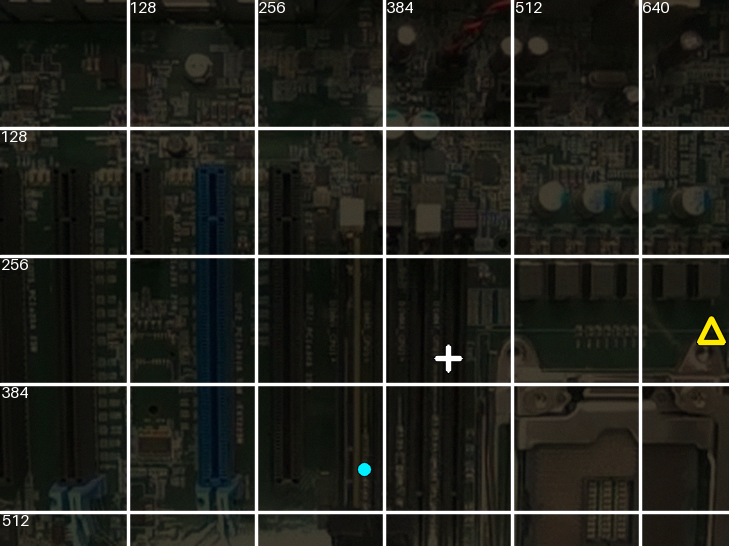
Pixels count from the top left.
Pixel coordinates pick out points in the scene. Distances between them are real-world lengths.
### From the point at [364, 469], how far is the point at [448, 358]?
Looks like 0.04 m.

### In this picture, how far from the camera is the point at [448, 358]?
Maybe 0.21 m.

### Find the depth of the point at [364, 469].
Approximately 0.21 m.

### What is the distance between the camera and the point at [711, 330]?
That's 0.21 m.

